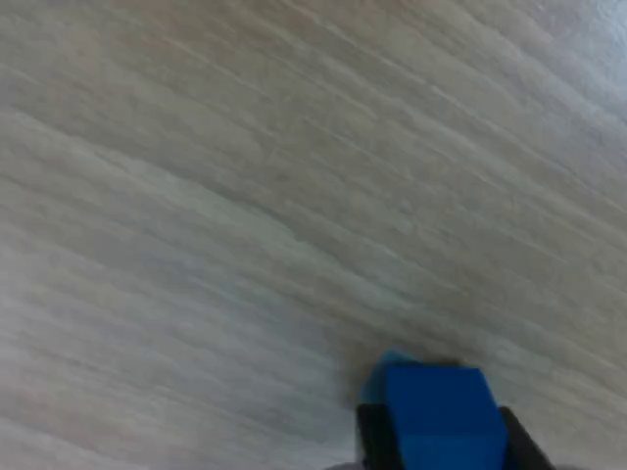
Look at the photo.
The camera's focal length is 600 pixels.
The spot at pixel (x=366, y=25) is 0.0 cm above the table.
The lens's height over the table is 12.9 cm.
